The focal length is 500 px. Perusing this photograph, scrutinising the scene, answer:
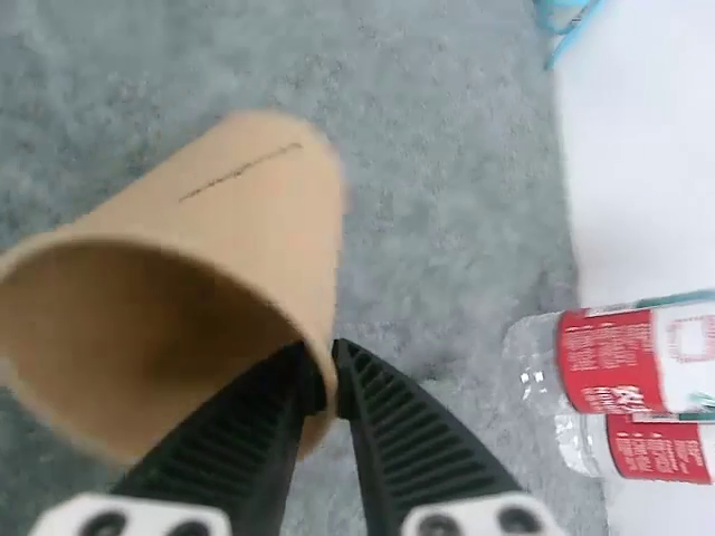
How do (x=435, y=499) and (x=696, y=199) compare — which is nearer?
(x=435, y=499)

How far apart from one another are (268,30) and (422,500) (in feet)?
0.663

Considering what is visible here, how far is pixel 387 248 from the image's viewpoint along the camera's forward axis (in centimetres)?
25.1

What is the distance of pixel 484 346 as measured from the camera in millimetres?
301

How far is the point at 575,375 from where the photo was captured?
0.287 meters

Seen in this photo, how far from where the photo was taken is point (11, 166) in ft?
0.460

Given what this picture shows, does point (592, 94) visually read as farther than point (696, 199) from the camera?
Yes

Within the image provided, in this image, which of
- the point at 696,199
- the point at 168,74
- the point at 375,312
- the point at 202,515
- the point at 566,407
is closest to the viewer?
the point at 202,515

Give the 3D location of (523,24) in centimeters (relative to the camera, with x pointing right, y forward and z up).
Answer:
(12.9, 42.3, 20.5)

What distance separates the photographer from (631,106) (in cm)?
42.8

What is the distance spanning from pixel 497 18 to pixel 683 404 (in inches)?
11.80

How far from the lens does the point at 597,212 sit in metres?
0.435

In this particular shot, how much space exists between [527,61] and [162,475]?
0.425 metres

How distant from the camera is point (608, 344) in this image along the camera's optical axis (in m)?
0.279

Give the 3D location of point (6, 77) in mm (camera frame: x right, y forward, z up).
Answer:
(-103, 142, 54)

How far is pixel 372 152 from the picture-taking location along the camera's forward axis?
25.4 cm

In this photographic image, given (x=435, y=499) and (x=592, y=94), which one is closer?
(x=435, y=499)

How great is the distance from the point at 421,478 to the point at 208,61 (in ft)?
0.562

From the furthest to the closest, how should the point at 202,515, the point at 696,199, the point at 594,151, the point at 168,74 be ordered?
the point at 594,151 > the point at 696,199 > the point at 168,74 > the point at 202,515

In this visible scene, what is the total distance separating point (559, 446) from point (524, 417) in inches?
1.99

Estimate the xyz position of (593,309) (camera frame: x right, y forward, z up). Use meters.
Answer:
(0.134, 0.301, -0.025)

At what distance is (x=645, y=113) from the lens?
42.0 centimetres

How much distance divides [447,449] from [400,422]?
11mm
